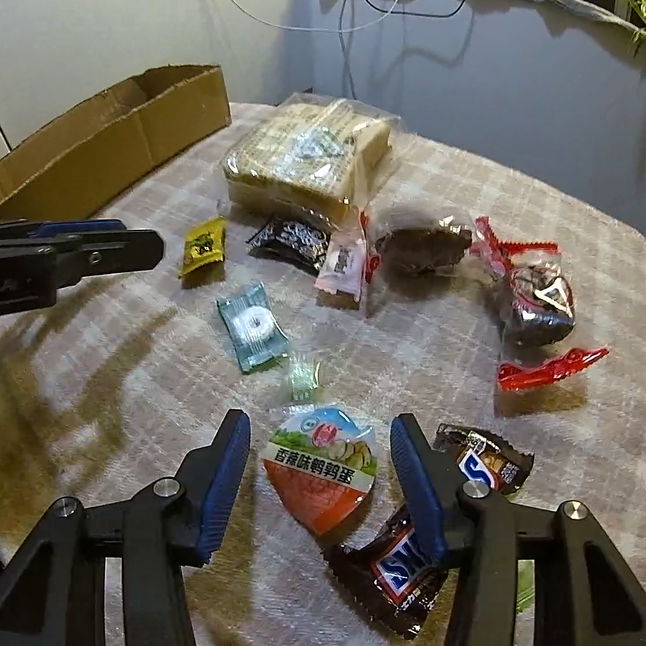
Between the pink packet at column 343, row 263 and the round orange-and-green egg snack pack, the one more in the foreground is the round orange-and-green egg snack pack.
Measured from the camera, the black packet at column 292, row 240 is 19 cm away.
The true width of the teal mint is 2 cm.
